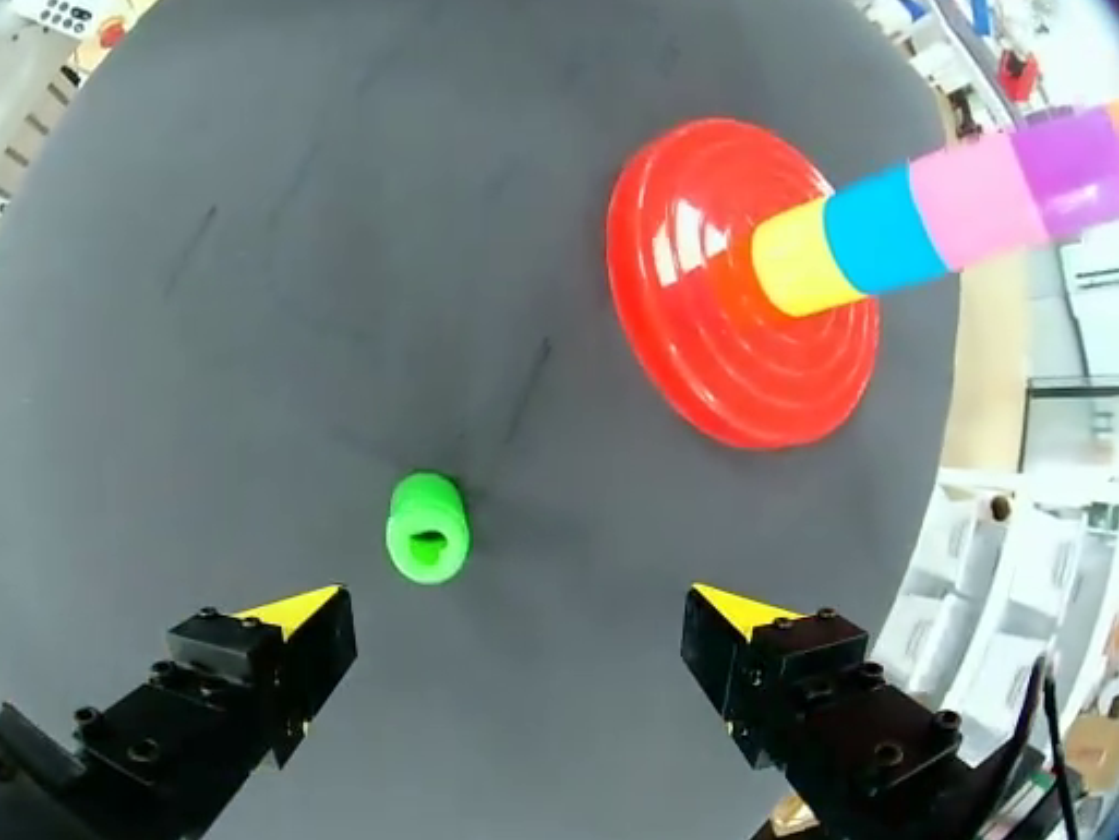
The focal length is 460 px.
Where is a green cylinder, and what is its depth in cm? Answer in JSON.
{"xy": [424, 529], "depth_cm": 12.3}
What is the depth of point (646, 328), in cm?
18.0
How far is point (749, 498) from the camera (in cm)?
20.7
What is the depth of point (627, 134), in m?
0.189
